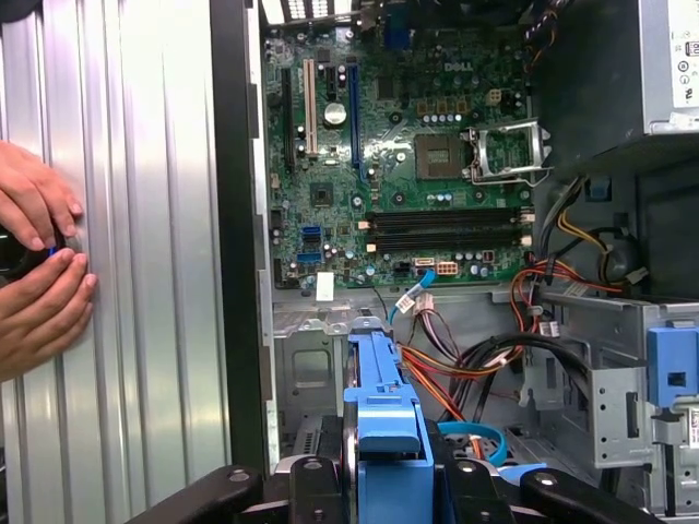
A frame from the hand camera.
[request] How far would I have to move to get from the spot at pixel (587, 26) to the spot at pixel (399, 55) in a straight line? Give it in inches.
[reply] 6.2 in
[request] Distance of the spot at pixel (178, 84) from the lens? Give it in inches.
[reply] 16.4 in
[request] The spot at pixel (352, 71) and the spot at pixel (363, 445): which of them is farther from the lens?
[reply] The spot at pixel (352, 71)
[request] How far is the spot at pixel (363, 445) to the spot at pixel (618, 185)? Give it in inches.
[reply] 16.4 in
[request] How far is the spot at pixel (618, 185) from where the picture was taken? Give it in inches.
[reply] 16.3 in
